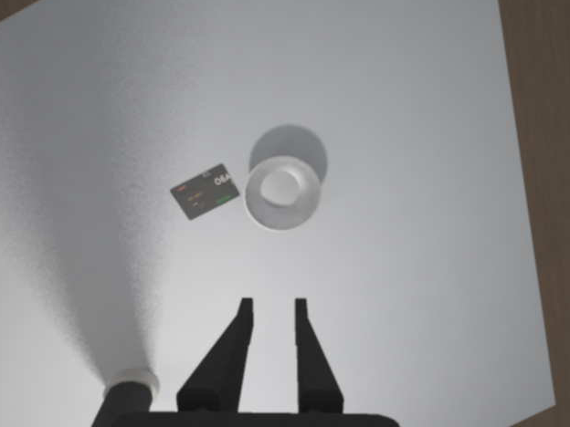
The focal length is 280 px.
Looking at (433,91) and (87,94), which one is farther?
(433,91)

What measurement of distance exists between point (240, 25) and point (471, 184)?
0.43 m

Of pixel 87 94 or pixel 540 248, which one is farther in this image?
pixel 540 248

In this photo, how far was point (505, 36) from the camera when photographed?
4.056 feet

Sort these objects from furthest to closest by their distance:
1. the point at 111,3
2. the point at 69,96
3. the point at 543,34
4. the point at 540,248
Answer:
the point at 540,248 > the point at 543,34 > the point at 69,96 > the point at 111,3

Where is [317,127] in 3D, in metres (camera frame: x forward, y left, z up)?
(0.399, -0.047, 0.123)

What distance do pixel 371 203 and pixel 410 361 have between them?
379 mm

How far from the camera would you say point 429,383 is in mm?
619

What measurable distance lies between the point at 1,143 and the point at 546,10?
191.2cm

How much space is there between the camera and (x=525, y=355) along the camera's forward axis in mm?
631

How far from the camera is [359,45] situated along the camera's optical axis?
37.1 centimetres

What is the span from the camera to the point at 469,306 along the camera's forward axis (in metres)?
0.56

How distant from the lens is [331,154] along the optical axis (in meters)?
0.41

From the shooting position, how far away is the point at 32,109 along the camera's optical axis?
34.6 cm

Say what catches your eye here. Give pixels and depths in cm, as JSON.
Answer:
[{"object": "card", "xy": [205, 192], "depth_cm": 40.8}, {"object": "bowl", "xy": [281, 193], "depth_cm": 42.1}]

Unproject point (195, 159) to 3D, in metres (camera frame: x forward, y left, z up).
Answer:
(0.391, 0.125, 0.076)

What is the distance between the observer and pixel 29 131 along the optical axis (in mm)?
354

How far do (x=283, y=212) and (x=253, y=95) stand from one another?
0.17 metres
